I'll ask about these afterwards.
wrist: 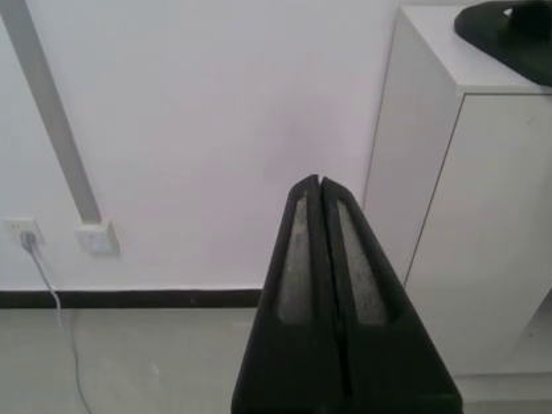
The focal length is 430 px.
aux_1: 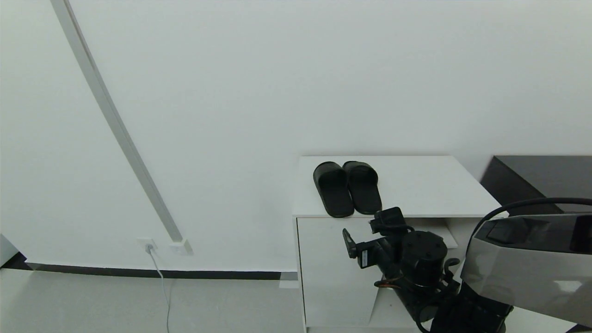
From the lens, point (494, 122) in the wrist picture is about 53 cm away.
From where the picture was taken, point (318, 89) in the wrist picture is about 83 cm away.
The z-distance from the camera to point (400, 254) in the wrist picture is 74 cm.
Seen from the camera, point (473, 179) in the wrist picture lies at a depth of 59 cm.
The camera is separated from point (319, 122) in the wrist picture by 87 cm.
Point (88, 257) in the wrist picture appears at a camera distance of 107 cm.
